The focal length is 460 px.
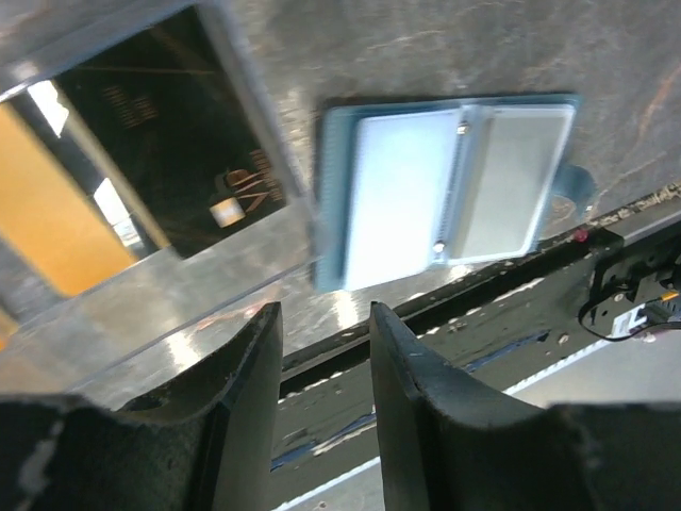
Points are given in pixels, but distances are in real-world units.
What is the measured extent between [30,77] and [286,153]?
4.04 inches

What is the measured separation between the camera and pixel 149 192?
0.175 meters

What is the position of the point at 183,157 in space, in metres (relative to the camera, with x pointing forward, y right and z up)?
(0.173, -0.059, 0.037)

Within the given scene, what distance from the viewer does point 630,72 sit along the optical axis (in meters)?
0.274

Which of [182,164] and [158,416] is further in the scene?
[182,164]

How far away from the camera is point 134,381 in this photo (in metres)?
0.249

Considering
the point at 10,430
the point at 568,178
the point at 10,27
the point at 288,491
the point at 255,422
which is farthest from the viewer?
the point at 288,491

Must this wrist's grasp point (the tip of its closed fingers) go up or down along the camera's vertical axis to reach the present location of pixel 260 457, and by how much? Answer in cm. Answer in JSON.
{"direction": "down", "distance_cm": 2.3}

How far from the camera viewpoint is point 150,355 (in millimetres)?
245

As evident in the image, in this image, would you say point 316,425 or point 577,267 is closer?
point 316,425

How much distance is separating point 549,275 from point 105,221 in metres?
0.300

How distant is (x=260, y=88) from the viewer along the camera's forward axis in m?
0.196

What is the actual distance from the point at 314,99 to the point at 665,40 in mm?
220

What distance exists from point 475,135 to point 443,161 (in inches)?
0.91

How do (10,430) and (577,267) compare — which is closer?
(10,430)

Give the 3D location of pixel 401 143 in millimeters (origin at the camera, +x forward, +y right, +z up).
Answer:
(222, 29, 54)

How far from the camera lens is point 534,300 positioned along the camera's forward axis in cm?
35.7

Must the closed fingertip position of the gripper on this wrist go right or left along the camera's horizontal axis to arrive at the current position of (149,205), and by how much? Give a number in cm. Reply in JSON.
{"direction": "left", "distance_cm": 7.0}

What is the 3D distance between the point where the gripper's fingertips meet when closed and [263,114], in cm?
10.1

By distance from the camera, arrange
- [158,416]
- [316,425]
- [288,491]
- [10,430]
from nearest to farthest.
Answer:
[10,430]
[158,416]
[316,425]
[288,491]

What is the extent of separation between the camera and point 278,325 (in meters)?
0.131

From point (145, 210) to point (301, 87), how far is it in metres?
0.085

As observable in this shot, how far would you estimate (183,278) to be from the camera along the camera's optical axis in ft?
0.749

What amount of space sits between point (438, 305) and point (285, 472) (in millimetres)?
167

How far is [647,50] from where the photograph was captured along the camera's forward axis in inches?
10.66

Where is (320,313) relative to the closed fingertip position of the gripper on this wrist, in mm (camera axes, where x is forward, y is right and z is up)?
(128, -7, -16)

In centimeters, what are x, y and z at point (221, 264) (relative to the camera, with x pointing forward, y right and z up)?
(23.3, -6.0, -0.5)
